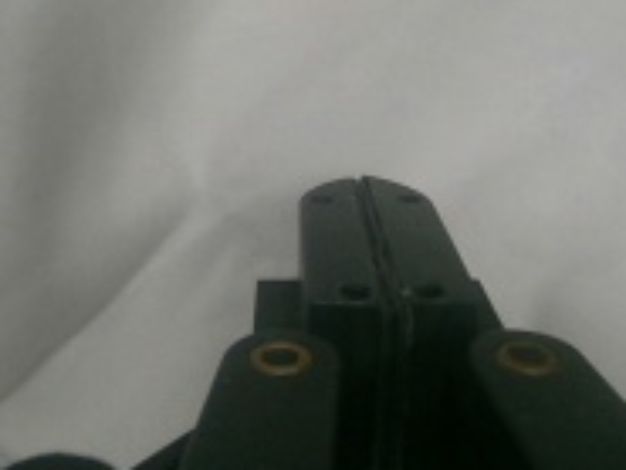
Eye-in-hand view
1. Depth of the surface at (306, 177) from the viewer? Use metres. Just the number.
0.114
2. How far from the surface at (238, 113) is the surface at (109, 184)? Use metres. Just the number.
0.028
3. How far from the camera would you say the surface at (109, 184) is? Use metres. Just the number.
0.101
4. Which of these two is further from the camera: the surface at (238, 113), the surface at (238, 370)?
surface at (238, 113)
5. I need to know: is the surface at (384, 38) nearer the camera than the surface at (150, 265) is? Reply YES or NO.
NO
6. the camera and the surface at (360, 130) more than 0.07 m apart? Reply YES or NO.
YES
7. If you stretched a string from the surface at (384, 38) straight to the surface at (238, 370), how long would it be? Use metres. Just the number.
0.086
